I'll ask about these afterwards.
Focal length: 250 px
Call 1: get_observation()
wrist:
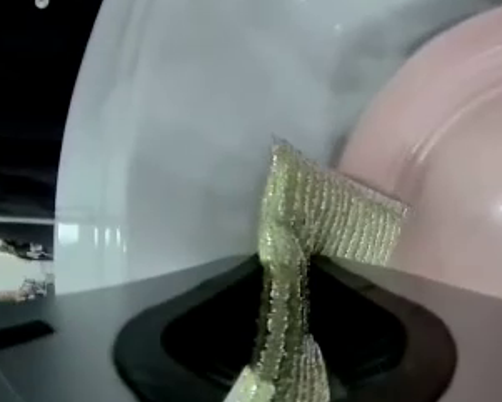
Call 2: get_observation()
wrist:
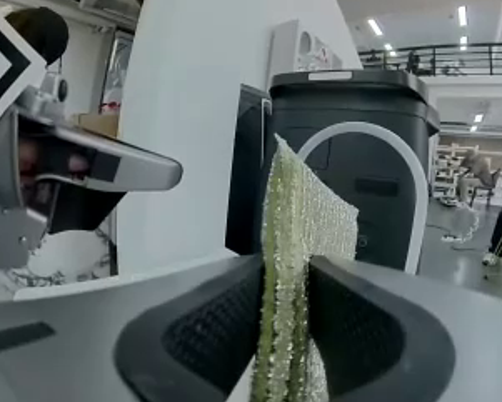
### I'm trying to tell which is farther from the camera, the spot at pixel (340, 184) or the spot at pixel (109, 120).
the spot at pixel (109, 120)

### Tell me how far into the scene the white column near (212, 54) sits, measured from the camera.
~0.578 metres

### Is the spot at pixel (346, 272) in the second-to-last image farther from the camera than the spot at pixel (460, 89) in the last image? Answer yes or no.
no

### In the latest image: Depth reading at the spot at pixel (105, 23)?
~2.283 metres

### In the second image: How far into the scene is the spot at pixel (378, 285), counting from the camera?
~0.077 metres

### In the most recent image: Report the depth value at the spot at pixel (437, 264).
~1.830 metres

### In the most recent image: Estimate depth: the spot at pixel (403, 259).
~0.634 metres

